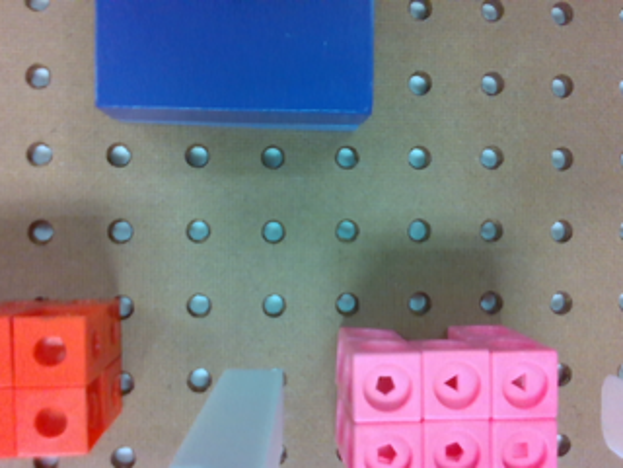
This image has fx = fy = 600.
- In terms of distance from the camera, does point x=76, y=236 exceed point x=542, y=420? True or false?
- true
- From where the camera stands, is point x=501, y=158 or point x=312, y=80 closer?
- point x=312, y=80
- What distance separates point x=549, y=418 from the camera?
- 17.2 cm
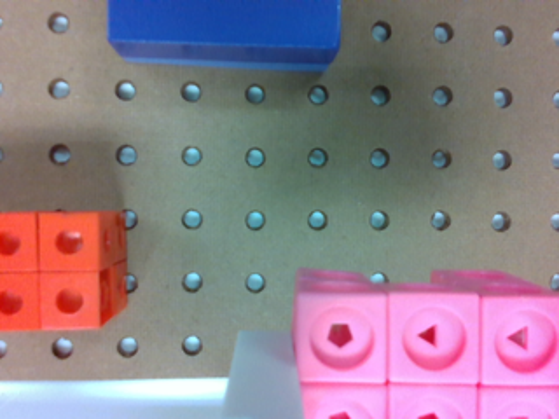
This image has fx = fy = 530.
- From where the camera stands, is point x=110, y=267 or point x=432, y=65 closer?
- point x=110, y=267
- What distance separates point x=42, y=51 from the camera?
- 21.0 cm
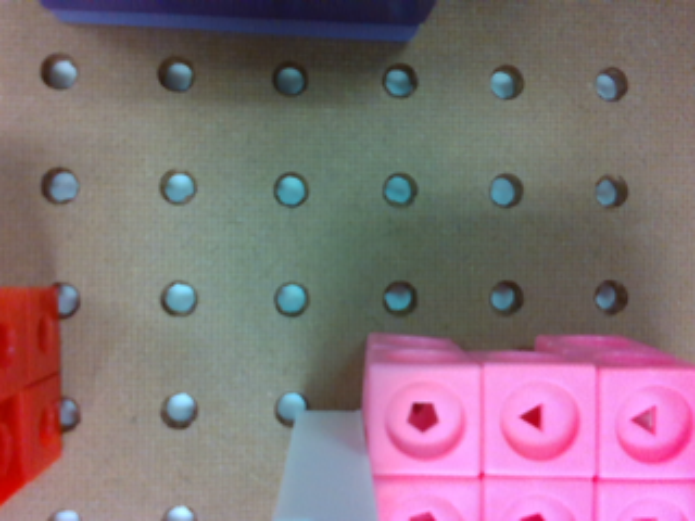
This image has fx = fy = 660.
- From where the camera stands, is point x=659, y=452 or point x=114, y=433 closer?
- point x=659, y=452
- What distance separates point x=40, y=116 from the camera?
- 14.9 cm
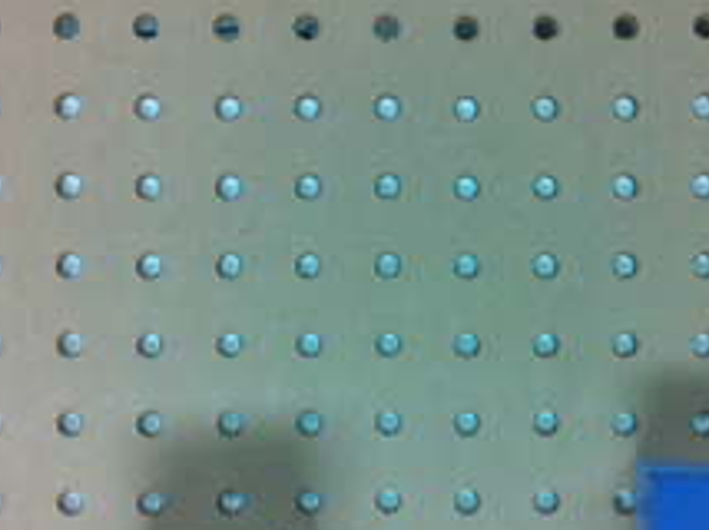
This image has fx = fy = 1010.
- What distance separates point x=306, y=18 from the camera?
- 33.2 cm
